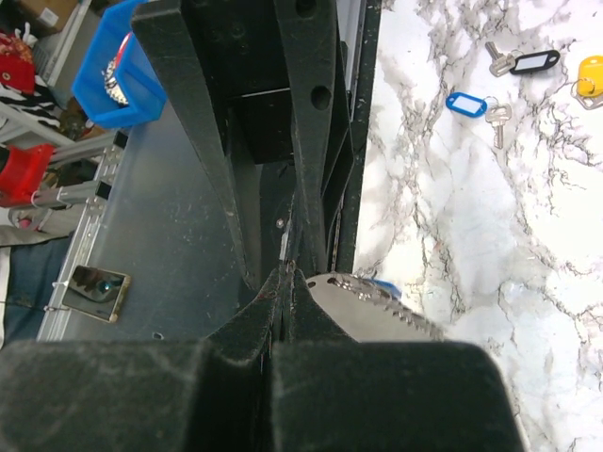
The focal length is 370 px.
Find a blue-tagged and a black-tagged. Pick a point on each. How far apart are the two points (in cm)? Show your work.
Blue-tagged: at (466, 104), depth ≈ 41.1 cm
Black-tagged: at (527, 63), depth ≈ 38.6 cm
Offset in the image plane ≈ 6.4 cm
Depth offset = 41.1 - 38.6 = 2.5 cm
Straight-line distance = sqrt(offset in the image plane^2 + depth offset^2) = sqrt(6.4^2 + 2.5^2) = 6.9 cm
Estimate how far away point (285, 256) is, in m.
0.462
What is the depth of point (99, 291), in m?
0.618
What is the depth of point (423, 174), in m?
0.412
